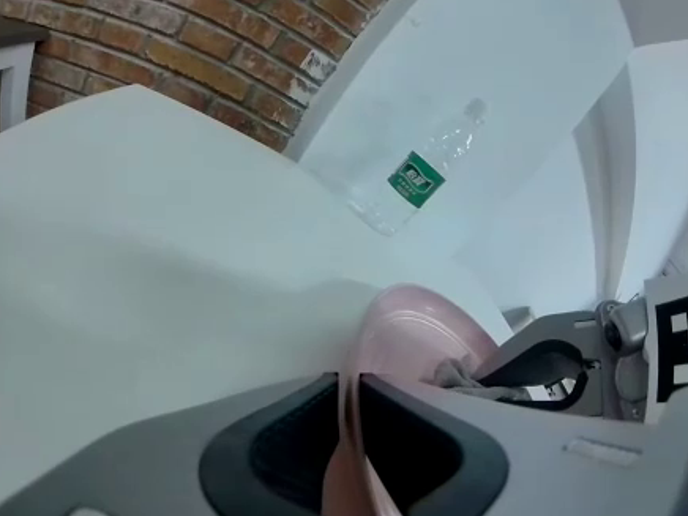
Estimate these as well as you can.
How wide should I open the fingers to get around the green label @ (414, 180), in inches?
About 2.3 inches across.
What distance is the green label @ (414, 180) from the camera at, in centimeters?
It's roughly 30.1 centimeters from the lens.
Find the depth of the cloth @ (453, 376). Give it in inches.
Estimated at 6.5 inches.
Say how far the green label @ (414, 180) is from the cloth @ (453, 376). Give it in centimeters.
I'd say 24.0 centimeters.
